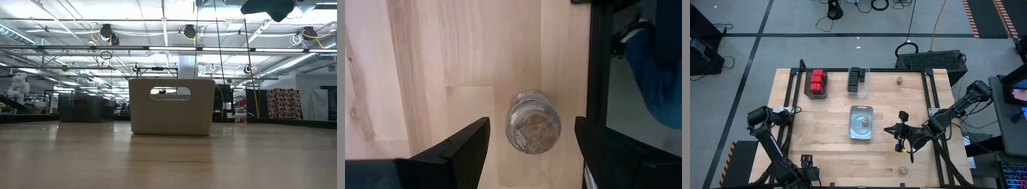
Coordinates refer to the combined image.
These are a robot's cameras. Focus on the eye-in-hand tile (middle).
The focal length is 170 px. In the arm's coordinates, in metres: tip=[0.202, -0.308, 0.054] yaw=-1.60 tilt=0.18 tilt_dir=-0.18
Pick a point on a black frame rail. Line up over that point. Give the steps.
Black frame rail: pixel (601, 79)
Spot straight below the gripper: (530, 125)
Offset right in the picture ≈ 0.070 m
Offset up in the picture ≈ 0.026 m
Picture right, in the arm's axes = (cos(yaw), sin(yaw)) = (cos(-1.60), sin(-1.60)) = (-0.029, -1.000)
Picture up, in the arm's axes = (-sin(yaw), cos(yaw)) = (1.000, -0.029)
Move = offset right × picture right + offset up × picture up = 0.070 × (-0.029, -1.000) + 0.026 × (1.000, -0.029) = (0.024, -0.071) m
Target = tip + move = (0.202, -0.308) + (0.024, -0.071) = (0.226, -0.379) m
Distance to move = √(0.024² + (-0.071)²) = 0.075 m
Lined up before the move (within 0.02 m)? 0.075 ≥ 0.02, so no
